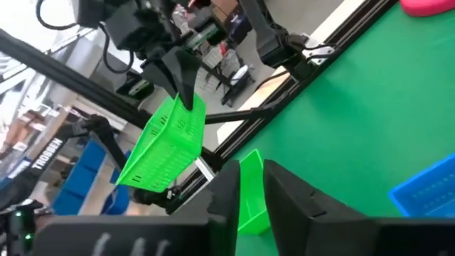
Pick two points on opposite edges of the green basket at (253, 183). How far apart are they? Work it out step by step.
Physical size ≈ 16.4 cm
Edges: (254, 150), (254, 234)
Apparent size = 234 - 150 = 84 px
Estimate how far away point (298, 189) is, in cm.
7.3
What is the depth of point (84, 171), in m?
3.047
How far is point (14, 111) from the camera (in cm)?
321.2
